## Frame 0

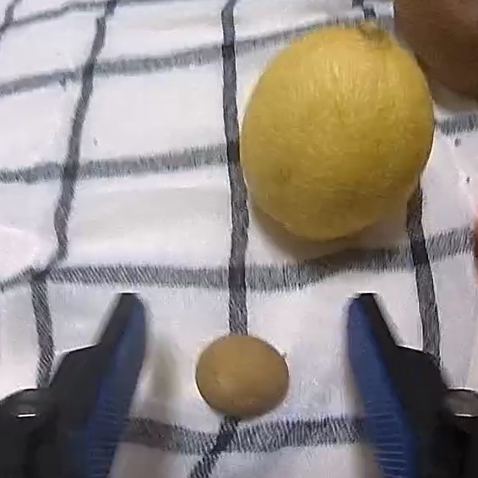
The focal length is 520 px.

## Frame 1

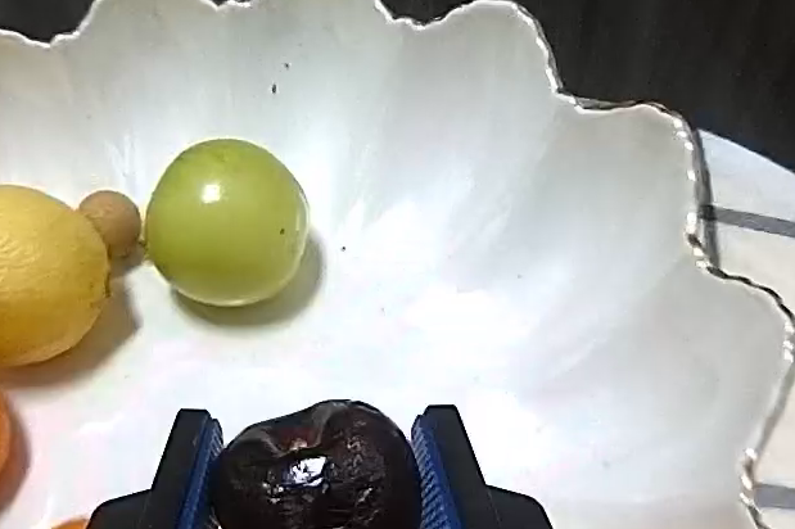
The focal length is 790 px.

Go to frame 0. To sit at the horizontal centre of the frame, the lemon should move left.
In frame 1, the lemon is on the left.
